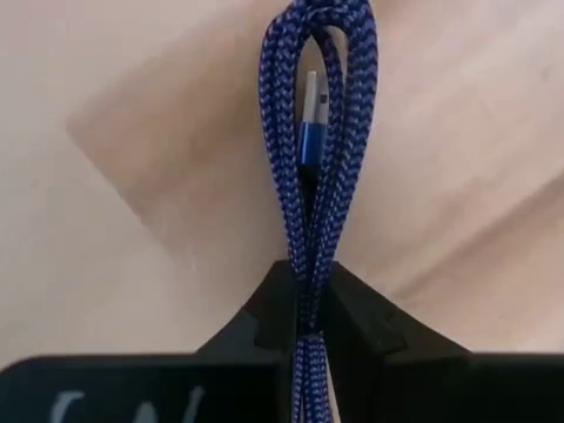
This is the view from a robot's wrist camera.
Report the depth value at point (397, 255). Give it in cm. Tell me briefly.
Point (397, 255) has a depth from the camera of 11.1 cm.
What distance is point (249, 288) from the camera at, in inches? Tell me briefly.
From the viewpoint of this photo, point (249, 288) is 4.2 in away.
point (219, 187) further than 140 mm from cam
No.
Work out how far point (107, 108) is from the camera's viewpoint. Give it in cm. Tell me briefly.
The estimated depth of point (107, 108) from the camera is 9.1 cm.
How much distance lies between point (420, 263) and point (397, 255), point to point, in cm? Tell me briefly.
The distance separating point (420, 263) and point (397, 255) is roughly 0.8 cm.
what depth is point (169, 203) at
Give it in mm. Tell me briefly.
Relative to the camera, point (169, 203) sits at a depth of 98 mm.
